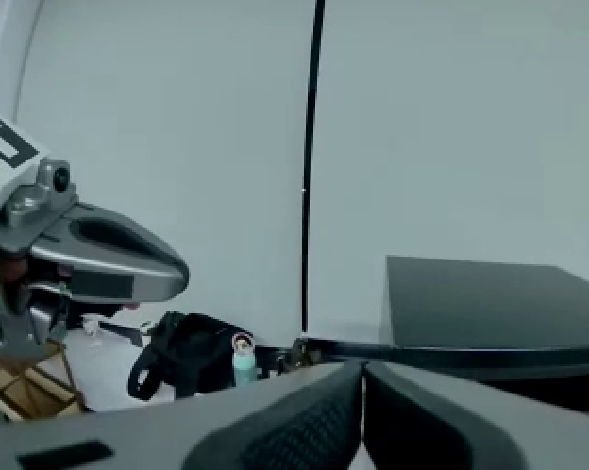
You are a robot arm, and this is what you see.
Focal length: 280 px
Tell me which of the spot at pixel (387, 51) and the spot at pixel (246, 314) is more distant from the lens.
The spot at pixel (246, 314).

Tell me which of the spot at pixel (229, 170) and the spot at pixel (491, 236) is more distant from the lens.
The spot at pixel (229, 170).

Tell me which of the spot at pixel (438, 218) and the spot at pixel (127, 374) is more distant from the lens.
The spot at pixel (127, 374).

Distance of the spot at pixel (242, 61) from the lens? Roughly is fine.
Roughly 962 millimetres.

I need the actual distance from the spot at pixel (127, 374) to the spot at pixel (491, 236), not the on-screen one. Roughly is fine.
Roughly 1591 millimetres.

